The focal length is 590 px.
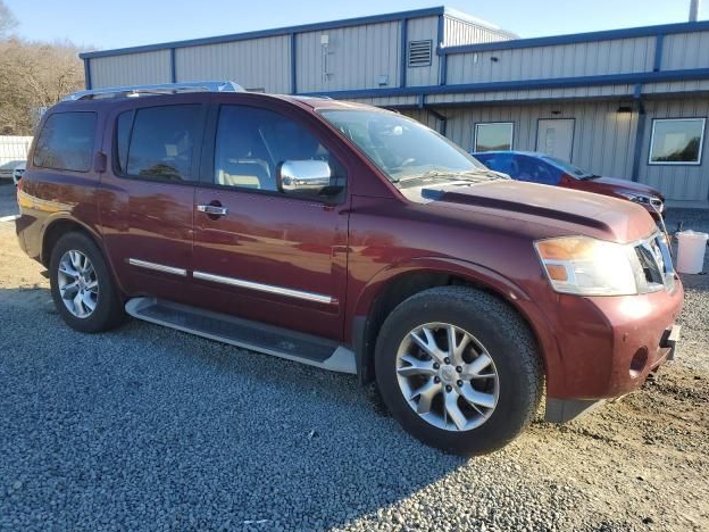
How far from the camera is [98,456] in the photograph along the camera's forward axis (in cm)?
309

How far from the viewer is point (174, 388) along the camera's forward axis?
3.98 meters

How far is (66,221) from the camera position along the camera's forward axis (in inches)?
202

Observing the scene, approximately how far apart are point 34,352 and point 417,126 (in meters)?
3.43

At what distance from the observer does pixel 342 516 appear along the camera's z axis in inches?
104

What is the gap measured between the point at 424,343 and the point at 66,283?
3.52 metres

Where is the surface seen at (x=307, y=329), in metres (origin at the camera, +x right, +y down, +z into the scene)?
(-0.30, 0.40, 3.77)

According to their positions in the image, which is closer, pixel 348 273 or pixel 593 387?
pixel 593 387

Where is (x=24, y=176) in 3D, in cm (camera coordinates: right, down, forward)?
(-304, -82, 548)

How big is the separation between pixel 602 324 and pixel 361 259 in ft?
4.33

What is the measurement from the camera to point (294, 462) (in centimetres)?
306

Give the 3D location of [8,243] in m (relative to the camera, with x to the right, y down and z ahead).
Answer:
(-5.69, -0.36, 9.78)

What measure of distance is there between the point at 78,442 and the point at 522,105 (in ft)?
53.4

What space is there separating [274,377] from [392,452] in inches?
51.2

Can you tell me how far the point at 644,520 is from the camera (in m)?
2.62

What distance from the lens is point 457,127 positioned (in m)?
18.6

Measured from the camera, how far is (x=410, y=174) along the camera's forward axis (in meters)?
3.73

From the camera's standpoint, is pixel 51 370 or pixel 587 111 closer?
pixel 51 370

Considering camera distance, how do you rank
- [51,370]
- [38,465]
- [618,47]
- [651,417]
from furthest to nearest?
[618,47]
[51,370]
[651,417]
[38,465]

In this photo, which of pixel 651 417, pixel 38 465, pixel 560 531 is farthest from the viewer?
pixel 651 417

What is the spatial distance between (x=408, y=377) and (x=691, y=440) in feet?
5.36

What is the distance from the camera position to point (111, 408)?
12.0 ft

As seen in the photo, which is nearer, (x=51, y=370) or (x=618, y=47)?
(x=51, y=370)
